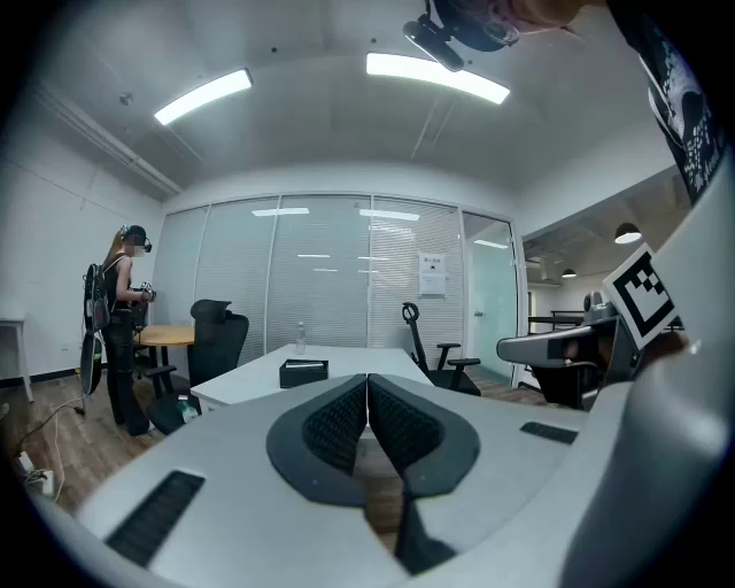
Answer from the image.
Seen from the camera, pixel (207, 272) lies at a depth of 164.6 cm.
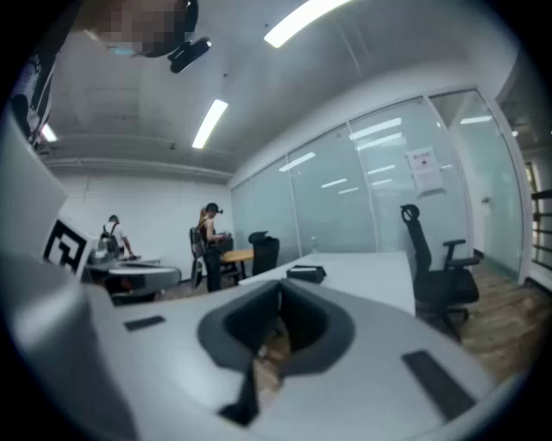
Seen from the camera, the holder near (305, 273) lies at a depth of 69.9 cm.
